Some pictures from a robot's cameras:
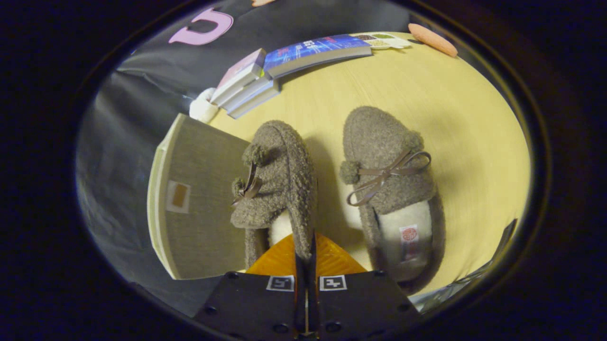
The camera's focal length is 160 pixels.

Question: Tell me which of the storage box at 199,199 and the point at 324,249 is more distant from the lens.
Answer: the storage box at 199,199

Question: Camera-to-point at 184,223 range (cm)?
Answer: 13 cm

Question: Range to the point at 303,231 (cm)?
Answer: 11 cm

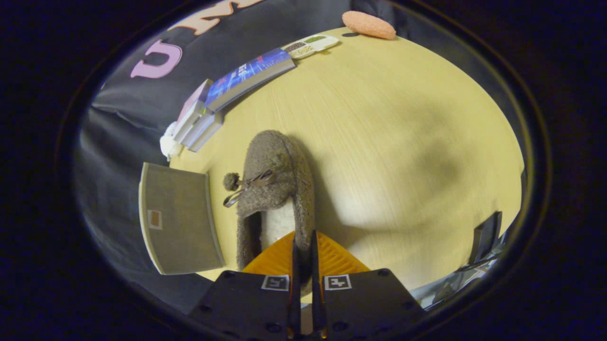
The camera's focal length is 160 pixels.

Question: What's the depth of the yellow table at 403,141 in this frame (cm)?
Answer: 16 cm

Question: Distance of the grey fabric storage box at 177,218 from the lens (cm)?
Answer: 21 cm

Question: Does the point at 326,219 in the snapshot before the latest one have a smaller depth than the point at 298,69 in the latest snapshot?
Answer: yep

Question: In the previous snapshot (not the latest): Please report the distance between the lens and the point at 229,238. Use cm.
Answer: 18 cm

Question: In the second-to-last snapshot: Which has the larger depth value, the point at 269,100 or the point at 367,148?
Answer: the point at 269,100

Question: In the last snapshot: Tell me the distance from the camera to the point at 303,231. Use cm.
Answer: 13 cm

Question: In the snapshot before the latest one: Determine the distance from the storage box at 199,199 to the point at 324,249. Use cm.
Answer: 16 cm

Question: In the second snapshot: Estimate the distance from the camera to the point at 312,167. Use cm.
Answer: 21 cm

